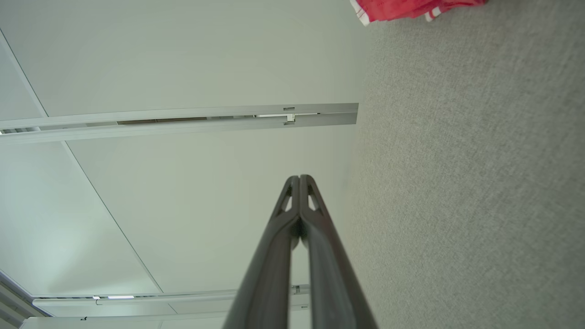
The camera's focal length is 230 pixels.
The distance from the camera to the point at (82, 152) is 72.9 cm.
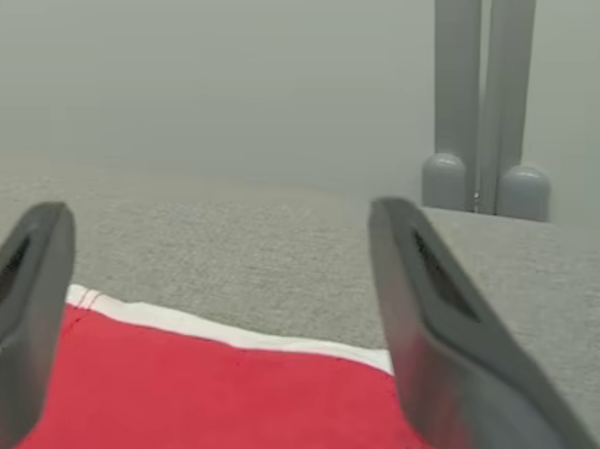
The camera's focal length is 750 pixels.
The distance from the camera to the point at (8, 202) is 44.4 cm.
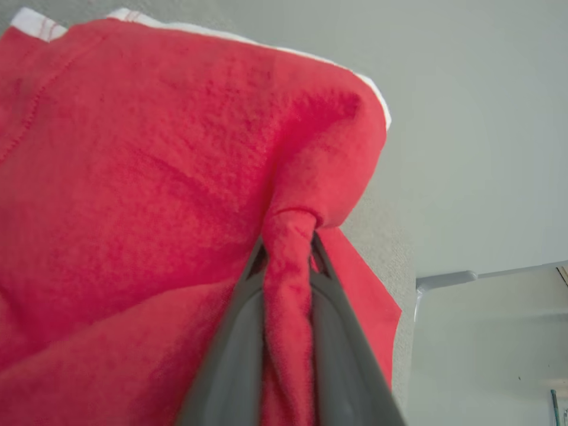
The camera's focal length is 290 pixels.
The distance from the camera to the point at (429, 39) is 44.3 cm.
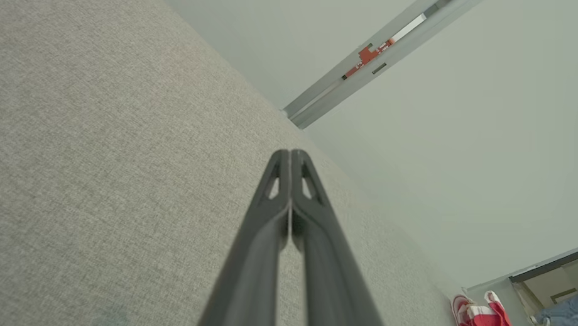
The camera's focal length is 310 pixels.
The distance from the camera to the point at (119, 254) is 17.0 cm.
